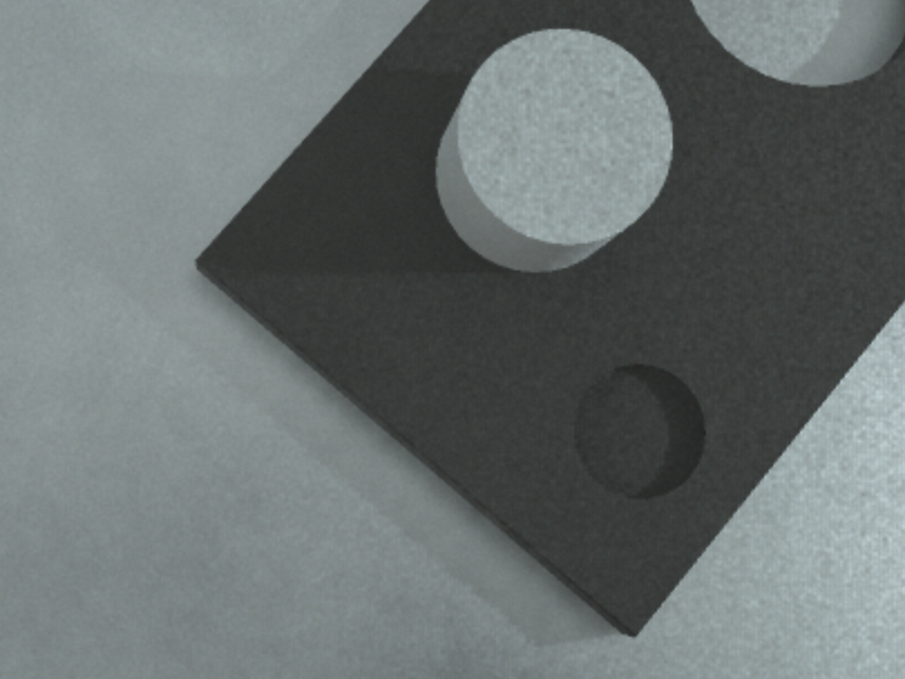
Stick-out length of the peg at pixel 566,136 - 1.0 inches
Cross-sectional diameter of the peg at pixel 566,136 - 1.3 inches
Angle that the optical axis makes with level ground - 80°
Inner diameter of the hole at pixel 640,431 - 0.9 inches
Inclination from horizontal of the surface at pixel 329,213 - 0°
